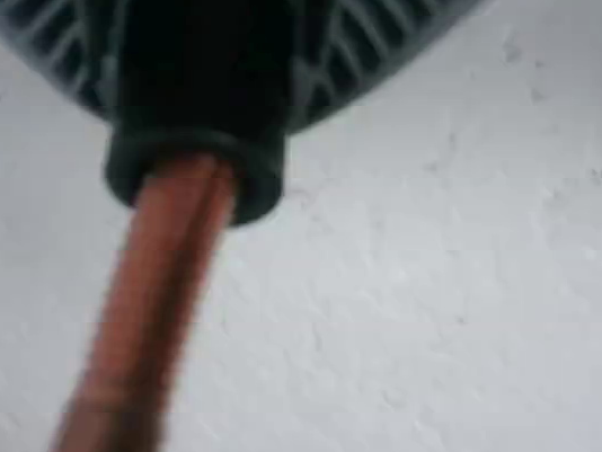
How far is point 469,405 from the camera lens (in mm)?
226

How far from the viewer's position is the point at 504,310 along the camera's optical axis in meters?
0.231

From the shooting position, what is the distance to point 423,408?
227mm

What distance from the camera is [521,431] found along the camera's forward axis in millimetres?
221

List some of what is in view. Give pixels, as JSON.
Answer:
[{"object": "black sleeve", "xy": [197, 113]}]

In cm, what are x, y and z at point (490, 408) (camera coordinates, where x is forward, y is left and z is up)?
(22.5, -8.5, -8.1)

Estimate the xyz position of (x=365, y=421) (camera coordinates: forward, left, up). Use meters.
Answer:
(0.226, -0.029, -0.086)

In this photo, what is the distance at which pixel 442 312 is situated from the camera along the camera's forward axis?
233 mm

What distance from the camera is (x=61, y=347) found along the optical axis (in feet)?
0.819

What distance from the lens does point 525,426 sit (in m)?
0.221

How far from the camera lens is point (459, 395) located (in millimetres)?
227
